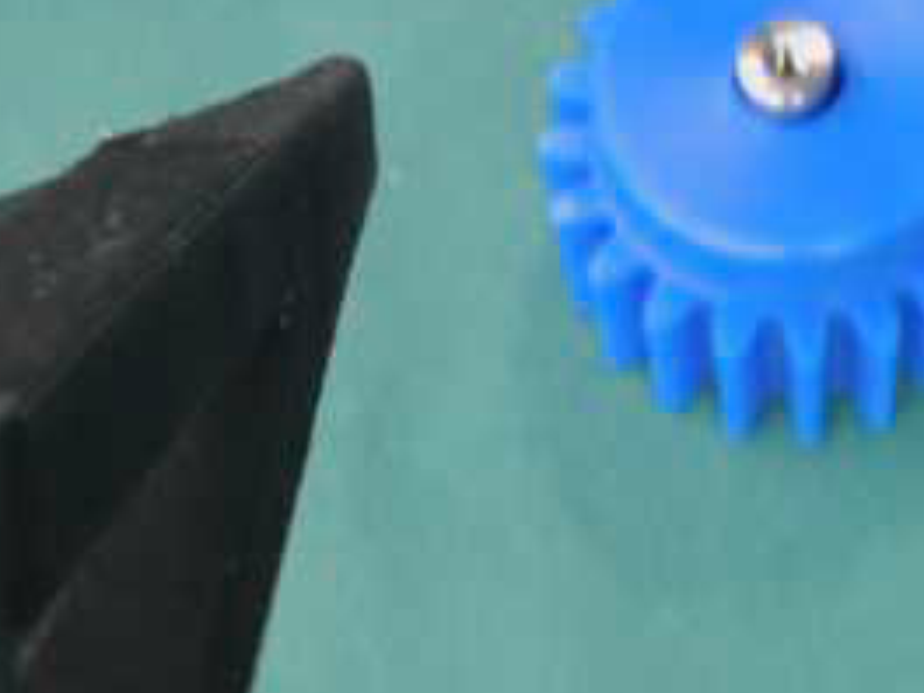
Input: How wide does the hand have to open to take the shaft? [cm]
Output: 1.2
